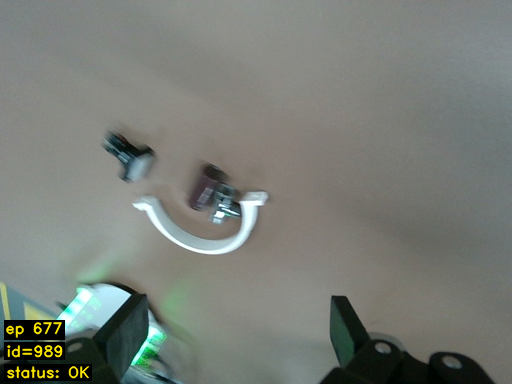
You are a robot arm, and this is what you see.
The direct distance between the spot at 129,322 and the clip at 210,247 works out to 0.341m.
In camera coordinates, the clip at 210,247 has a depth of 0.466m.
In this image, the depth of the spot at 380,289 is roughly 0.436m.
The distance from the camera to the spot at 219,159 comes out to 0.401m.
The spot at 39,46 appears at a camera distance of 0.390m.
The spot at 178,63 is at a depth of 0.352m.
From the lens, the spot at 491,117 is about 0.295m away.
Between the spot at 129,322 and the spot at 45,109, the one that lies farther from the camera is the spot at 45,109.
